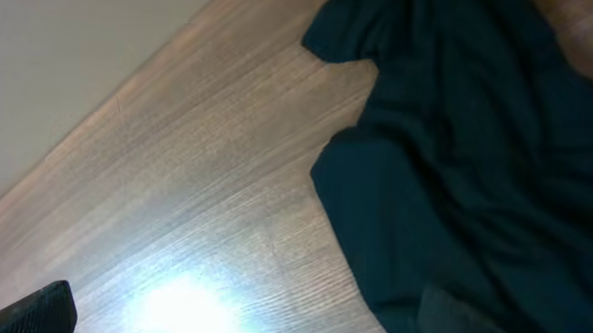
Along the line the hand is pointing, how far ahead of the fingertips does the black garment at (464, 180) lie?
17.3 centimetres
Figure out whether the black garment at (464, 180) lies left or right of the hand.
right
